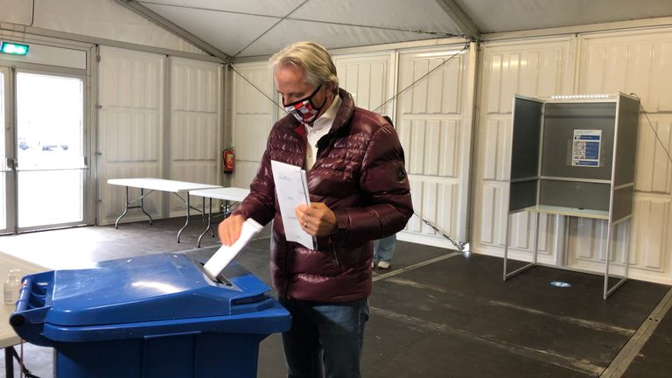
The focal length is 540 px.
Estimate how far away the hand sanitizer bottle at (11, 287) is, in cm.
169.6
